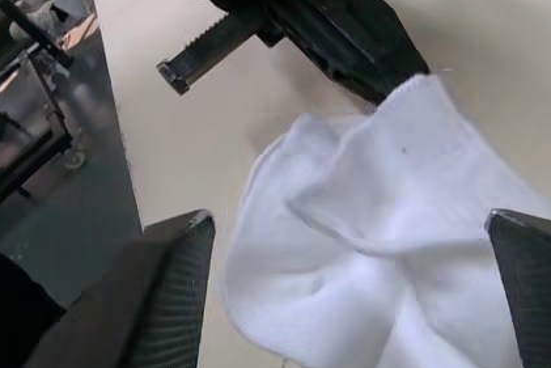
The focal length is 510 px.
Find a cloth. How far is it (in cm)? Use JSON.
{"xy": [361, 276], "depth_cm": 15.3}
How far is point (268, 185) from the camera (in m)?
0.162
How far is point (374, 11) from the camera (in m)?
0.177
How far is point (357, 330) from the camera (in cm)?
14.8
